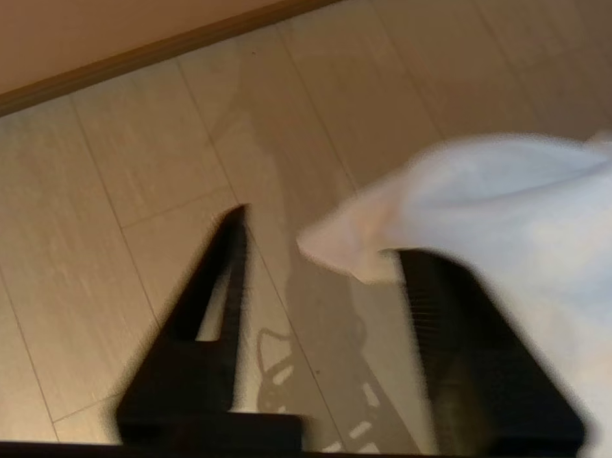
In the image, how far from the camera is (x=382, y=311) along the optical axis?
72.4 cm

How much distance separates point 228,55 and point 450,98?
421 mm

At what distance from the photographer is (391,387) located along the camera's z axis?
700 mm

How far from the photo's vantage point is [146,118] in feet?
2.533

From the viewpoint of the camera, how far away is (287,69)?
2.627ft

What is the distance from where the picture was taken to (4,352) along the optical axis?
26.49 inches

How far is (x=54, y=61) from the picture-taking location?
667mm

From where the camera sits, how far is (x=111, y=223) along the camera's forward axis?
2.398ft

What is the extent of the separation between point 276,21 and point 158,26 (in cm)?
22.0

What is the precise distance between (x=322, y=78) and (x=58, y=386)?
0.708 meters

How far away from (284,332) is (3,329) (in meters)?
0.473

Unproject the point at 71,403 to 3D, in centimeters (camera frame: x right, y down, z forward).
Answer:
(-38.6, 28.9, 67.4)

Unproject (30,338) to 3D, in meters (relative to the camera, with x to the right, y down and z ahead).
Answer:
(-0.461, 0.183, 0.681)

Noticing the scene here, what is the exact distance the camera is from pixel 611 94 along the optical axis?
829 millimetres

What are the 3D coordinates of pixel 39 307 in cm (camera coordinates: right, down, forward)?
(-45.1, 13.3, 69.2)

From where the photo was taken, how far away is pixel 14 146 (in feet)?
2.440

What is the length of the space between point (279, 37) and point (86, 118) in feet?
1.278

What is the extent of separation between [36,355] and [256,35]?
68.7 centimetres
